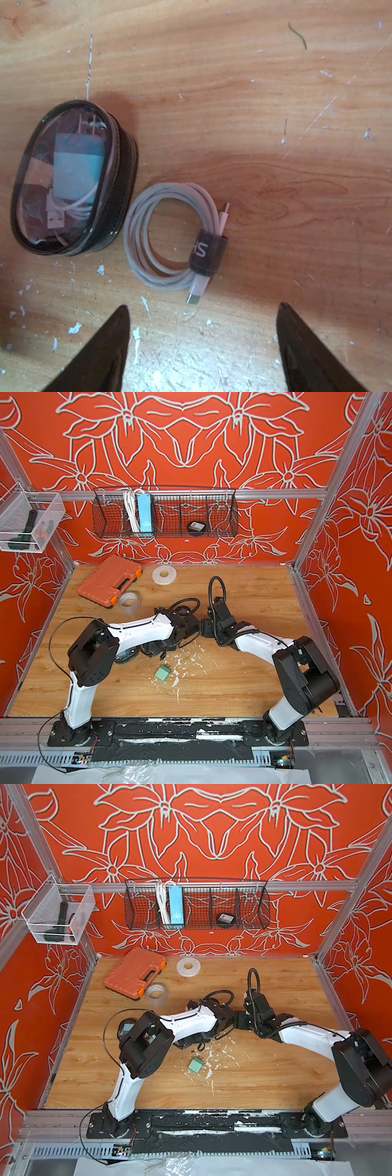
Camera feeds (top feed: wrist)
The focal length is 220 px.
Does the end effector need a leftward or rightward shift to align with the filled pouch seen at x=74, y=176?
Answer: Left
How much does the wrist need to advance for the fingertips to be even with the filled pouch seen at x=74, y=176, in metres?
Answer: Approximately 0.083 metres
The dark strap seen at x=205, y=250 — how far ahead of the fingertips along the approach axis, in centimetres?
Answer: Approximately 4.3 centimetres
